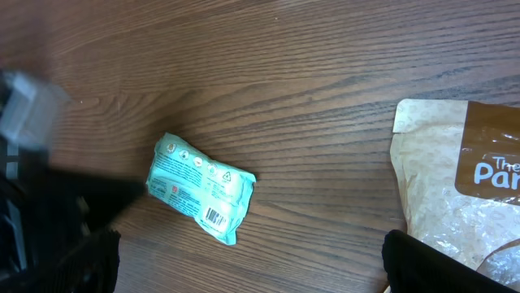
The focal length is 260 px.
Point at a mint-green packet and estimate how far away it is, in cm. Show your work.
Position in the image: (205, 187)
Edges: (185, 214), (212, 160)
Size in pixels = sqrt((212 - 185)^2 + (214 - 160)^2) = 60 px
Actual size ≈ 6.9 cm
Depth = focal length * actual size / size in pixels = 260 * 6.9 / 60 = 29.9 cm
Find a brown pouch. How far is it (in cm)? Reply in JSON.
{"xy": [456, 147], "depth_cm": 18.9}
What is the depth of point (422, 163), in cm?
19.9
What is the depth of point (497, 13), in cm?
18.6
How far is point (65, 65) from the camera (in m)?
0.441
